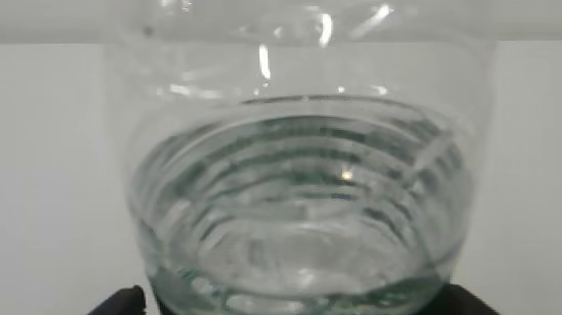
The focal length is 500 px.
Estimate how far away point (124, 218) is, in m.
0.214
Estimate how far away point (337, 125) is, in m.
0.274
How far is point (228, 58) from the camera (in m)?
0.337
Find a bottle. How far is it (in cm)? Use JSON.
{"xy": [299, 115], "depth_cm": 28.4}
